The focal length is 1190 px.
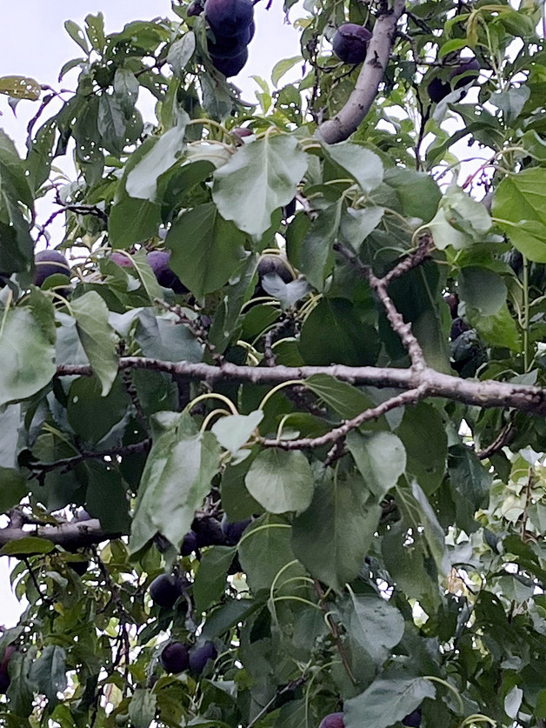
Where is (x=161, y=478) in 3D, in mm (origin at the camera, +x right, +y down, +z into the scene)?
(-89, 91, 941)

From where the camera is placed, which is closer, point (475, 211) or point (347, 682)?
point (475, 211)

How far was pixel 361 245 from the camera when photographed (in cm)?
119

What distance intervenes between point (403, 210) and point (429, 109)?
1.21m

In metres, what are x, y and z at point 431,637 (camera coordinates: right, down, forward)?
(0.22, 0.38, 1.68)

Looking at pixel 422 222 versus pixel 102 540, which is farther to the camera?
pixel 102 540

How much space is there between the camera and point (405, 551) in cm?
132

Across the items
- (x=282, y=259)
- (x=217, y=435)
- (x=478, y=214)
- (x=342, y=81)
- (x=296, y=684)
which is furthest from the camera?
(x=342, y=81)

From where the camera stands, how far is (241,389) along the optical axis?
47.2 inches

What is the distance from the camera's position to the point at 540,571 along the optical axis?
1791 millimetres

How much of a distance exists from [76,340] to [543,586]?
1079mm

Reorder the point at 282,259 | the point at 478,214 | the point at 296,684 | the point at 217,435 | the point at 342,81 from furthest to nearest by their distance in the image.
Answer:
1. the point at 342,81
2. the point at 296,684
3. the point at 282,259
4. the point at 478,214
5. the point at 217,435

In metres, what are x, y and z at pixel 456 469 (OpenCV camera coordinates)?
(0.26, 0.15, 1.71)

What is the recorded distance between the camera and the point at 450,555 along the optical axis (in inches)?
106

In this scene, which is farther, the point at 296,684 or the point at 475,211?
the point at 296,684

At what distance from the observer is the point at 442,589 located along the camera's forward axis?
1.64m

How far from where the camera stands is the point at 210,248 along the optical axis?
115 cm

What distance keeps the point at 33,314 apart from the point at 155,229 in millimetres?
231

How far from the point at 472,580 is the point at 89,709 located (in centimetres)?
116

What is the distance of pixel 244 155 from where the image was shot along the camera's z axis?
1.06 m

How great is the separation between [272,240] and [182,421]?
0.23m

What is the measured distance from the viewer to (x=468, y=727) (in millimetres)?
1527

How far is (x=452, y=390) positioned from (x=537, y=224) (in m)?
0.20
